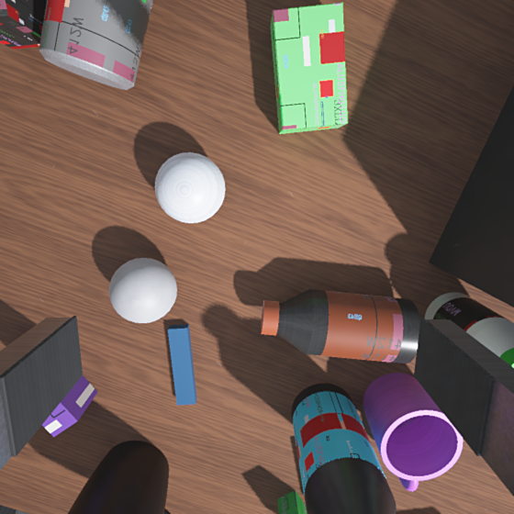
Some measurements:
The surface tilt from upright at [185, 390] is 90°.
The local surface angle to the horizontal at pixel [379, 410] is 88°.
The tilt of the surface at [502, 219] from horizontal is 90°.
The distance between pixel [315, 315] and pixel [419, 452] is 7 inches.
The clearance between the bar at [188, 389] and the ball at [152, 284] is 1 inch.
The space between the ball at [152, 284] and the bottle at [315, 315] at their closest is 3 inches.
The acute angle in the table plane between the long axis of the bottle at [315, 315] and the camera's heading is 81°.
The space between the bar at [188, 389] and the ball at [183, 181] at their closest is 4 inches.
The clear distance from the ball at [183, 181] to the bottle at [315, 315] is 3 inches.
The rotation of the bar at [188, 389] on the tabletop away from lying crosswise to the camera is 87°.
